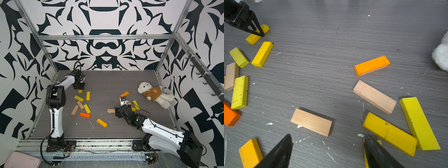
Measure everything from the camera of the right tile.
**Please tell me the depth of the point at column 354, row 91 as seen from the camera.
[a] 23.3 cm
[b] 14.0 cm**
[a]

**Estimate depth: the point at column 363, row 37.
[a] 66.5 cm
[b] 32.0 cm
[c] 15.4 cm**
[b]

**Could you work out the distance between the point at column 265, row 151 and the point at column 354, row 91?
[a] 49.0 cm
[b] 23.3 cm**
[b]

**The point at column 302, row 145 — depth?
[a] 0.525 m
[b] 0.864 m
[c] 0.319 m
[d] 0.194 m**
[d]

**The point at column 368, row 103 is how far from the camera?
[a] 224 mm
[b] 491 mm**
[a]

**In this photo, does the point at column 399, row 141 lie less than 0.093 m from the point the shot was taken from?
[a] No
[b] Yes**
[a]

